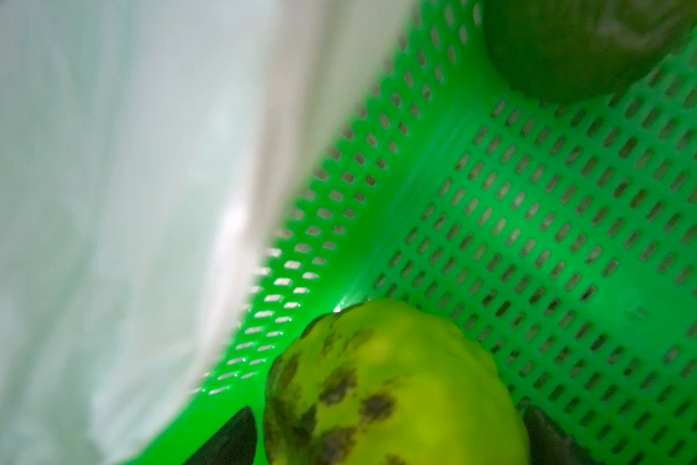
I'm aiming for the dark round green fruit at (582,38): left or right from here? right
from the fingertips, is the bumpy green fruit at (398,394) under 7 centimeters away yes
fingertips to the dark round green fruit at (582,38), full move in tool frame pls 5.3 centimeters to the right, then 9.9 centimeters up, then 3.4 centimeters forward
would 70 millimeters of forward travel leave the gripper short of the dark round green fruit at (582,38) no
